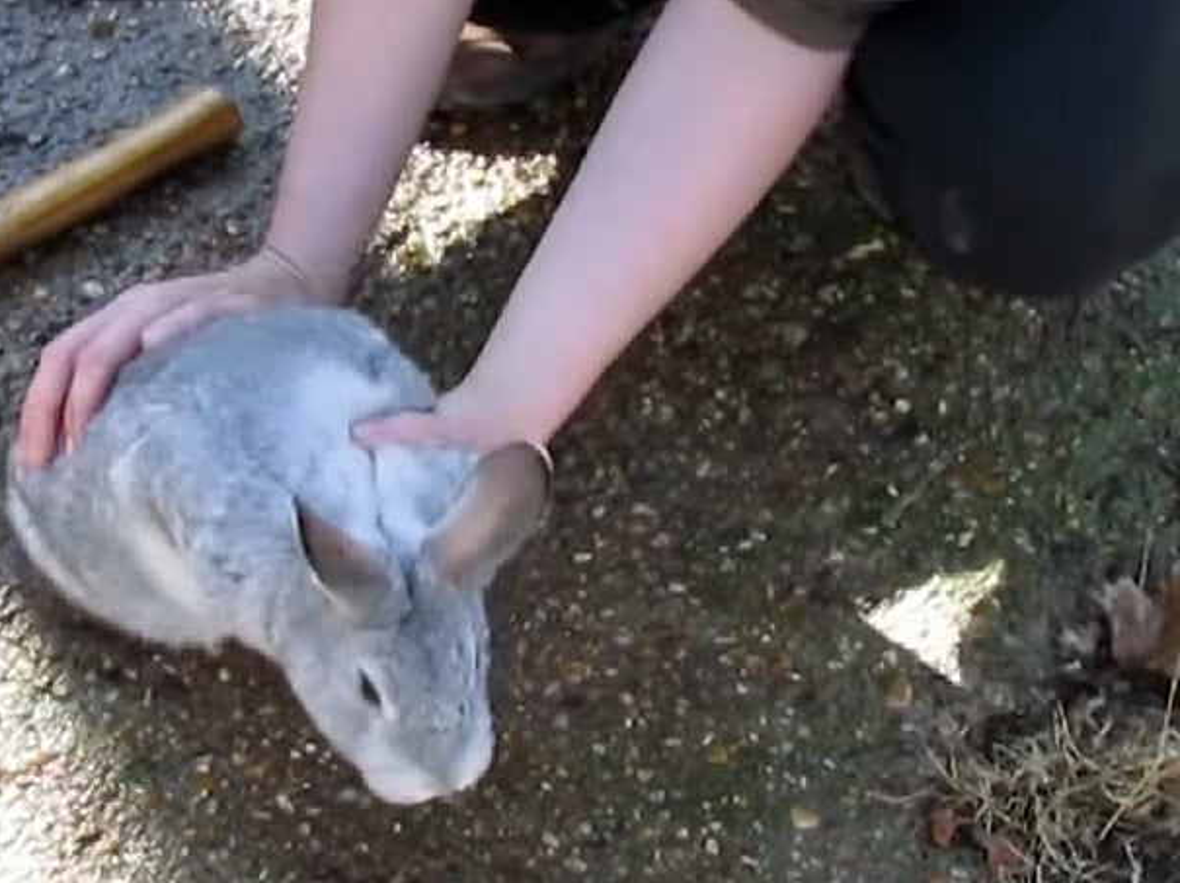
Width of the rabbit at column 297, row 531 greater than 0.7ft? Answer yes or no.
Answer: no
Guess how far the rabbit at column 297, row 531 is from the lens.
Answer: approximately 5.4ft
